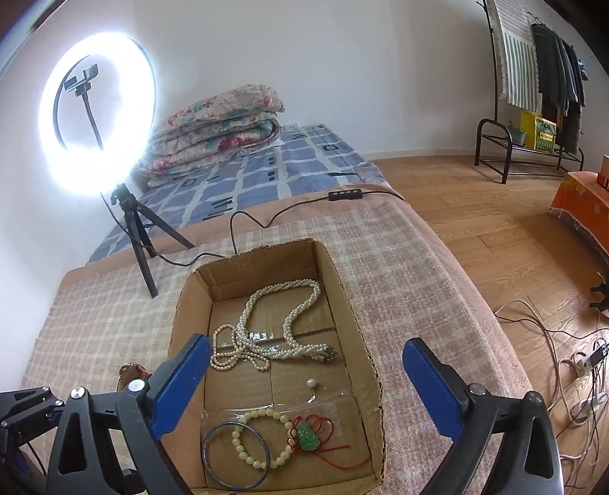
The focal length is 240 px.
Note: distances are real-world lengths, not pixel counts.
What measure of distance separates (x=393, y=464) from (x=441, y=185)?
1375 mm

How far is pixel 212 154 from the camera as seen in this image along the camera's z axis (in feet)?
3.286

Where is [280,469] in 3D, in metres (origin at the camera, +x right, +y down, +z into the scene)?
(-0.020, 0.185, 0.137)

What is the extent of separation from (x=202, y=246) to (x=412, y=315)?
38.8cm

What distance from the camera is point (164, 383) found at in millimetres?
65

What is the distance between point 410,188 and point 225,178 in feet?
3.080

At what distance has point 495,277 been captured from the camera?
24.80 inches

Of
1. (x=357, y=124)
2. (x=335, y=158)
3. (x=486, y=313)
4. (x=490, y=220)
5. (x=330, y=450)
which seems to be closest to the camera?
(x=330, y=450)

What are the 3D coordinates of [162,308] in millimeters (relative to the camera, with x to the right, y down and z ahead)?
(-225, 92, 326)

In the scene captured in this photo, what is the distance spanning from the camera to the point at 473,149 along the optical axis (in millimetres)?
1523

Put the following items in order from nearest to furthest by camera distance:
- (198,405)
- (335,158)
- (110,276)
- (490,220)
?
(198,405) < (110,276) < (335,158) < (490,220)

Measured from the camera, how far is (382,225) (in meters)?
0.387

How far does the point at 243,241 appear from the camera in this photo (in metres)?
0.425

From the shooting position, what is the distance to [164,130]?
0.850 m

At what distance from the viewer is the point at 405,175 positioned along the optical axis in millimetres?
1334

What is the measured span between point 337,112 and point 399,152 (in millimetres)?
545

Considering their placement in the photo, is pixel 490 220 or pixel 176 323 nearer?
pixel 176 323

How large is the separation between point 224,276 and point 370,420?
237 mm

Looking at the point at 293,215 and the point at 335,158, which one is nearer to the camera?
the point at 293,215

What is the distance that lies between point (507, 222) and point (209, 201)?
4.123 feet

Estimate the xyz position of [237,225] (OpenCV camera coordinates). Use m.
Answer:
(-0.137, -0.047, 0.478)

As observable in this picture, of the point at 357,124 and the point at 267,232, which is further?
the point at 357,124

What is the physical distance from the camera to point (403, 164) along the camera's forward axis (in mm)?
1475
